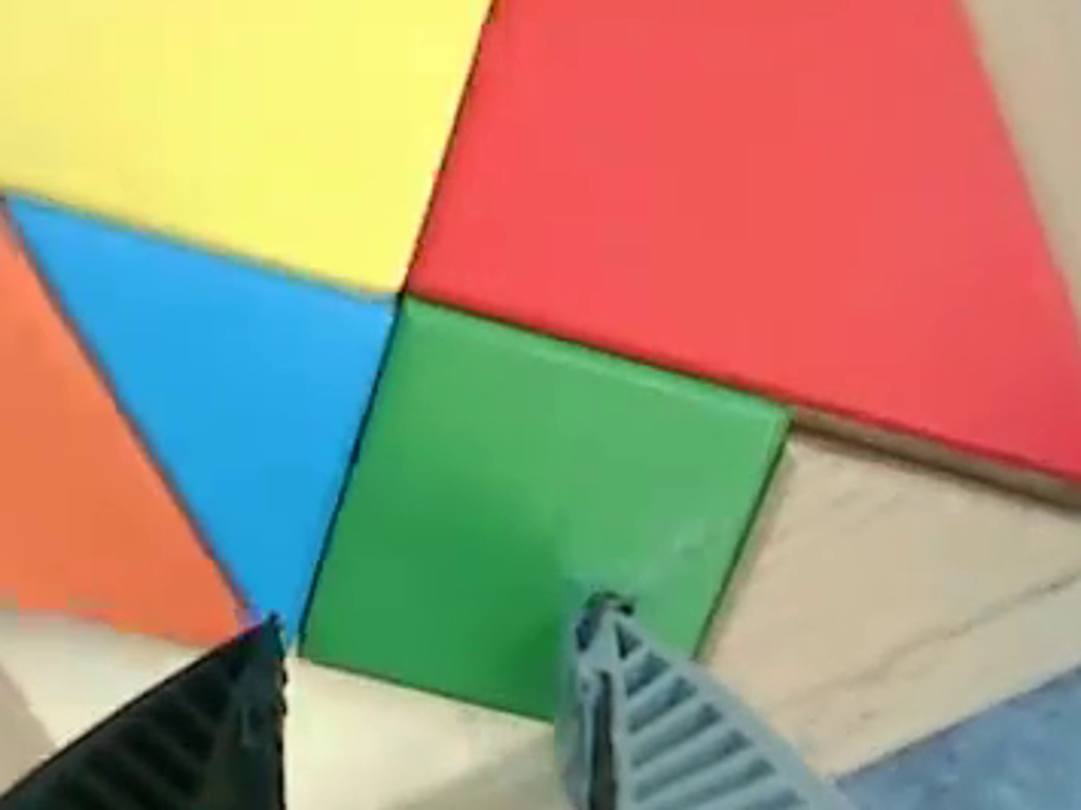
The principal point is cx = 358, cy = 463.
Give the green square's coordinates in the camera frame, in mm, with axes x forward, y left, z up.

(122, -15, -4)

